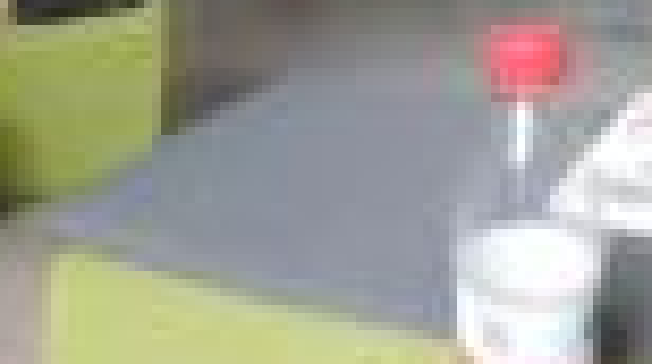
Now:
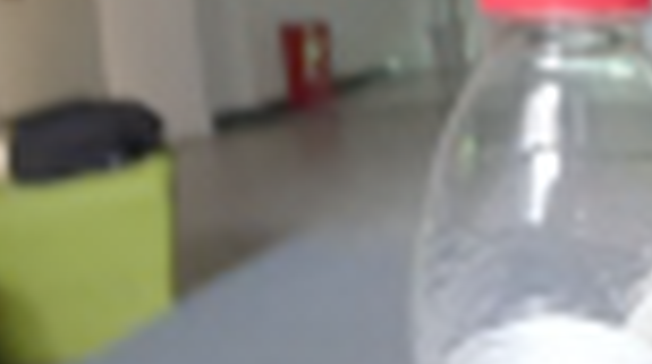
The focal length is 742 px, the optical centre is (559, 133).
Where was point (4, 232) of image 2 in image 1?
[8, 67]
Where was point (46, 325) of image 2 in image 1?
[38, 157]
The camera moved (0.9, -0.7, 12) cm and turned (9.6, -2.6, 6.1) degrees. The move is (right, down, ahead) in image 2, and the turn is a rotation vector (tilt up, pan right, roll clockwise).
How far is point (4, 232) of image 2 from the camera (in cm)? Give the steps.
Match in image 1: (8, 67)
Lens distortion: too large to triangulate
Estimated depth ≈ 117.5 cm
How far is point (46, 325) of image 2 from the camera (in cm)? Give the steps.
Match in image 1: (38, 157)
Lens distortion: too large to triangulate
Estimated depth ≈ 127.7 cm
